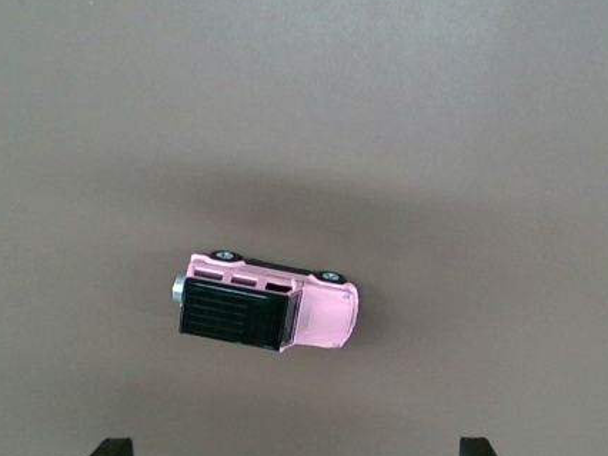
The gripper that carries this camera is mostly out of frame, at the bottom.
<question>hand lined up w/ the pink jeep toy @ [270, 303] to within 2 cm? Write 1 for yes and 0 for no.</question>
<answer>0</answer>
